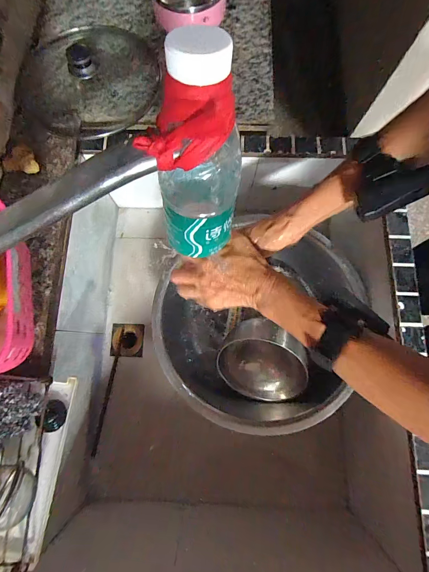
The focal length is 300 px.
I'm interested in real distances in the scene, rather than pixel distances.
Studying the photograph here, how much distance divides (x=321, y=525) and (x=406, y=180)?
21.01 inches

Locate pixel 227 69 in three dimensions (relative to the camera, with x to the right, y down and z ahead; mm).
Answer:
(6, -103, 136)

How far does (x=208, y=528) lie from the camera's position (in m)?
0.497

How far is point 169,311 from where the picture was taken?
1.919ft

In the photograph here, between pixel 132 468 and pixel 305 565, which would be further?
pixel 132 468

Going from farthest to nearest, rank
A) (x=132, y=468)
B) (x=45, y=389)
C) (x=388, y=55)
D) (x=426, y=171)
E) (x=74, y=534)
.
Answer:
(x=388, y=55) → (x=132, y=468) → (x=74, y=534) → (x=45, y=389) → (x=426, y=171)

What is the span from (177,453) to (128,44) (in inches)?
29.77

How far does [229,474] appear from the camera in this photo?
0.589 metres

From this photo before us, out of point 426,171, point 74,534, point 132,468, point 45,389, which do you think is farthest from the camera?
point 132,468

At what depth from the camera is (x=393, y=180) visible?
0.296 m

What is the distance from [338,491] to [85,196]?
0.636m

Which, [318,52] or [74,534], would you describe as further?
[318,52]

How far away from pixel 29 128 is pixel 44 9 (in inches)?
9.92

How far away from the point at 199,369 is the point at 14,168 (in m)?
0.449

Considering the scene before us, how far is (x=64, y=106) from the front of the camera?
0.464m

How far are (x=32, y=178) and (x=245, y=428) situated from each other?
48.5cm

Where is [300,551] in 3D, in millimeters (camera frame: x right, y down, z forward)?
(127, 394, 471)

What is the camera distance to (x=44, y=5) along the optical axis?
49.0 cm

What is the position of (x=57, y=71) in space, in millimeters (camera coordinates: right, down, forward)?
(-264, -361, 471)

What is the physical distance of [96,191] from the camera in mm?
170

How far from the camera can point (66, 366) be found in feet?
1.552

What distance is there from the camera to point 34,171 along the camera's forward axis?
0.424 meters

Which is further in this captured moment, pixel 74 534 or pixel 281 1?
pixel 281 1
